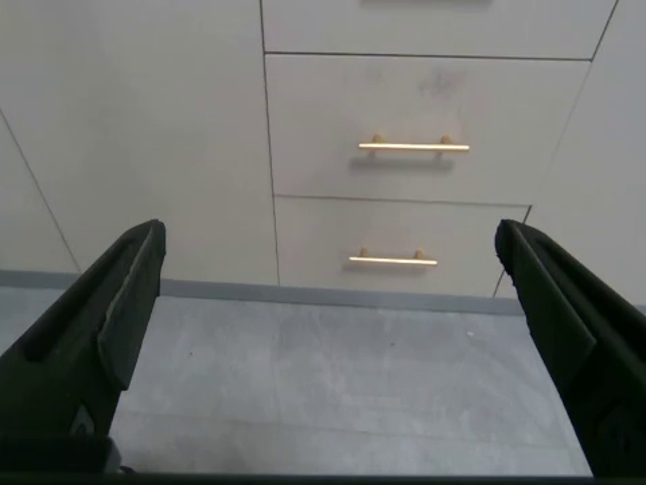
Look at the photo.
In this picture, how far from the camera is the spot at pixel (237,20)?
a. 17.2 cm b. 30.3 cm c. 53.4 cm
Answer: c. 53.4 cm
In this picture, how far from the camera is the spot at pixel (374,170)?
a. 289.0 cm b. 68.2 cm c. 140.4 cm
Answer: b. 68.2 cm
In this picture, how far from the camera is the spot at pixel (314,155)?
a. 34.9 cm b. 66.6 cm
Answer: b. 66.6 cm
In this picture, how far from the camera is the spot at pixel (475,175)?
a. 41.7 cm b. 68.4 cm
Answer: b. 68.4 cm
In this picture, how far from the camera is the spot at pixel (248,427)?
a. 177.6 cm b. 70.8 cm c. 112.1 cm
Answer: b. 70.8 cm
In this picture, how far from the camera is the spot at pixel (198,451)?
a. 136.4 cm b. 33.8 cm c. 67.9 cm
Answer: c. 67.9 cm
